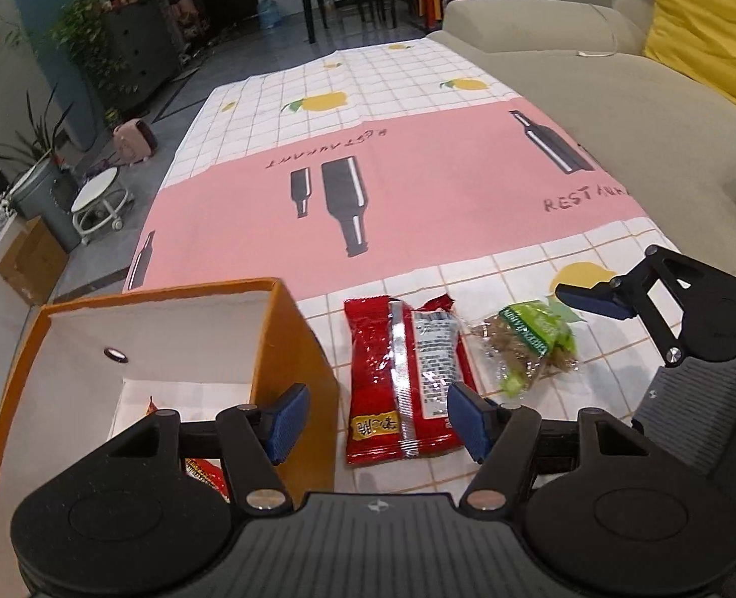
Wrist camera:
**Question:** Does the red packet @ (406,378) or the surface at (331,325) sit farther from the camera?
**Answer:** the surface at (331,325)

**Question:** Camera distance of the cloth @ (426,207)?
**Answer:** 35.8 centimetres

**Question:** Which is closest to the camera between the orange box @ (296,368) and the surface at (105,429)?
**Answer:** the orange box @ (296,368)

